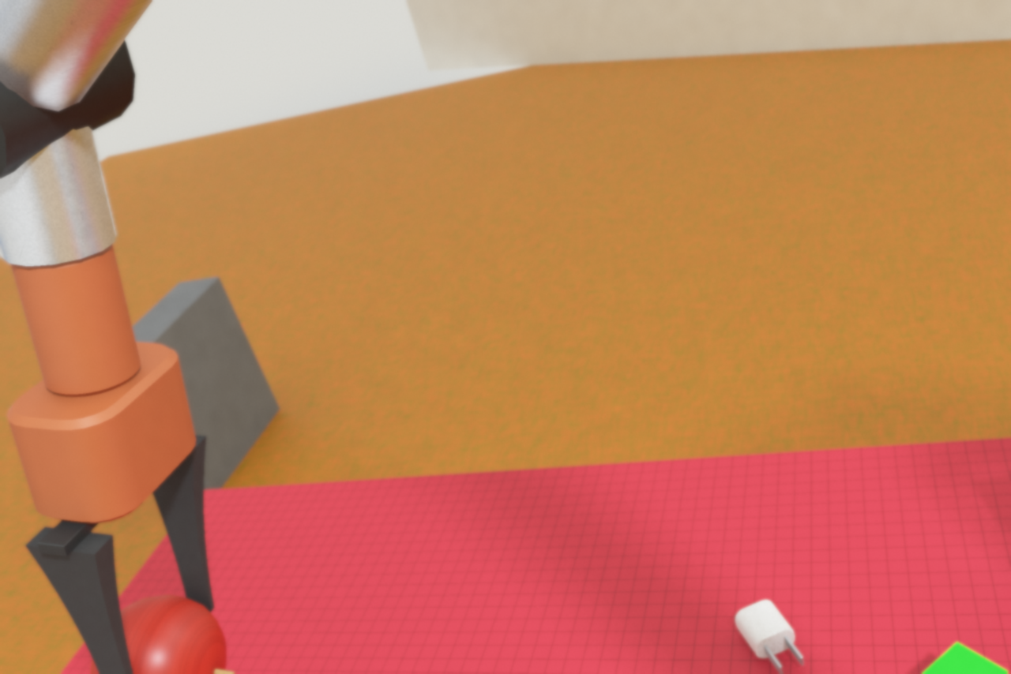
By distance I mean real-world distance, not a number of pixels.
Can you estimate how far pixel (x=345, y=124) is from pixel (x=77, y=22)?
4792 mm
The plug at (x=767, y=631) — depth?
558 mm
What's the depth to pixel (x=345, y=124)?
4975 mm
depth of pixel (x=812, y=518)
647 mm
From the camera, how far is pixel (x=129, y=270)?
3921 mm
